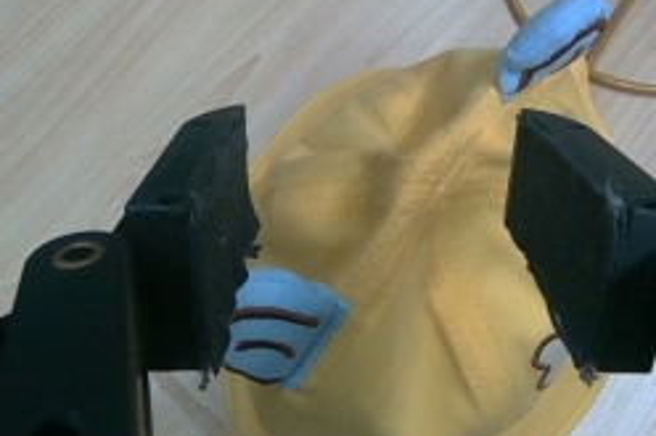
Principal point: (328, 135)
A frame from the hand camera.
**What is the camera-relative position of the small blue ear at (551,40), in centimetres, with the axes x right, y down, z forward?**
(6.2, -2.6, 16.0)

